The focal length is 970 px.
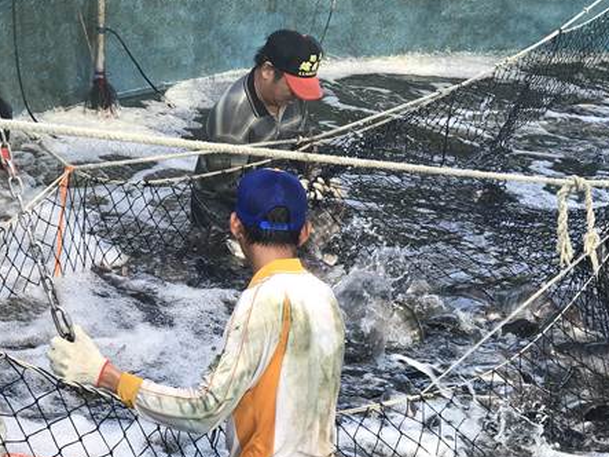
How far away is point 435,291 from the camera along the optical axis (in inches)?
288

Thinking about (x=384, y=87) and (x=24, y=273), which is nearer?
(x=24, y=273)

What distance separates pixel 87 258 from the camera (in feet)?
24.1

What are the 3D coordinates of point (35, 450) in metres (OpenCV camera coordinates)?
(-1.39, 1.15, 5.00)

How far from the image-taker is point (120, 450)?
5.21 m

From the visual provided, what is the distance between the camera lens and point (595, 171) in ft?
33.4

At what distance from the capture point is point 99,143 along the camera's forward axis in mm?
9797

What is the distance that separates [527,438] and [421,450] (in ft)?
2.12

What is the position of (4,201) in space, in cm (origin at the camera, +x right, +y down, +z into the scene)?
(-251, -22, 818)

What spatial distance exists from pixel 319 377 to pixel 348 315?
2.82 m

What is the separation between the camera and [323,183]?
7.31 m

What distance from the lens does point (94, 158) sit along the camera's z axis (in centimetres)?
943

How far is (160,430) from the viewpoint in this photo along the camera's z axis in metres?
5.40

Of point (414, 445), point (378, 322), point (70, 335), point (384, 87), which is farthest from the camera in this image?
point (384, 87)

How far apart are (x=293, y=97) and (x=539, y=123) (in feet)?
18.6

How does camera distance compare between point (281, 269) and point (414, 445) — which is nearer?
point (281, 269)

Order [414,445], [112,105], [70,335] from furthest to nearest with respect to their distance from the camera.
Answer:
[112,105] → [414,445] → [70,335]

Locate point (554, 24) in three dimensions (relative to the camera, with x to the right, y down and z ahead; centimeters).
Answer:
(371, -302, 1435)

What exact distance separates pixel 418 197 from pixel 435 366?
9.22ft

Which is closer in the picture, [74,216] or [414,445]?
[414,445]

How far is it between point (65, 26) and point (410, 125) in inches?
146

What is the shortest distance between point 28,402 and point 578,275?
11.3 ft

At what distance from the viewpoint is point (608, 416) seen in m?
5.84
